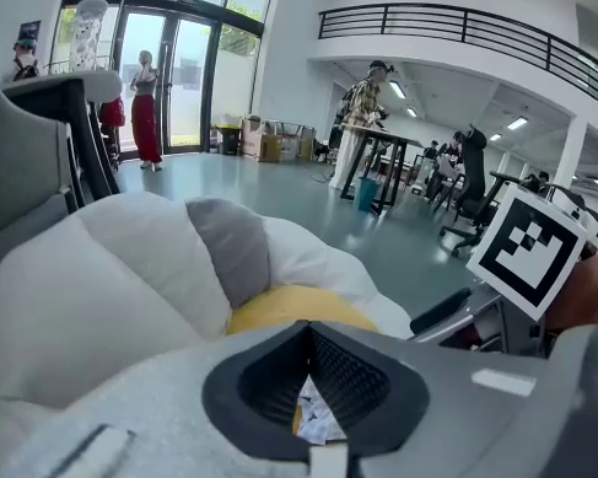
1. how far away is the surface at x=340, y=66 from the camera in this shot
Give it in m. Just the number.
3.51
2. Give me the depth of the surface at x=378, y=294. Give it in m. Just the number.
0.55
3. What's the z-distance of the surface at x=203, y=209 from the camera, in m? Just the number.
0.45
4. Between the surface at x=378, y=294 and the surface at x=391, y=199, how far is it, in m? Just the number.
1.63
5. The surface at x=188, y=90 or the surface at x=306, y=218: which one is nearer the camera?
surface at x=306, y=218
